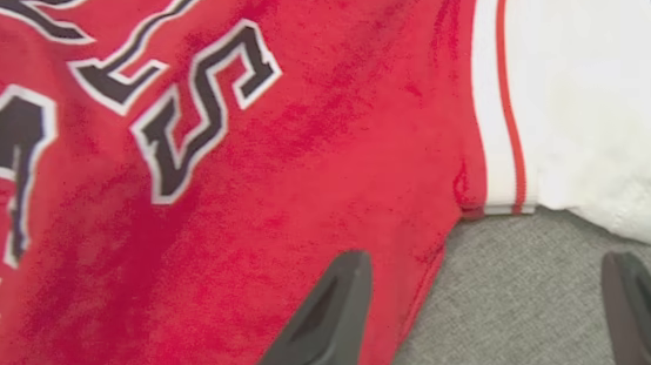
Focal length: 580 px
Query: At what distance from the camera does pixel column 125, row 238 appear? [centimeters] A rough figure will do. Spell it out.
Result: Sixteen centimetres.
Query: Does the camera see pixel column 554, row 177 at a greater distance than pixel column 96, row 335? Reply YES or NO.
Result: YES.
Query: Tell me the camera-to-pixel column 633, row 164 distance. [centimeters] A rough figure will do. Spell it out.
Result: Seventeen centimetres.
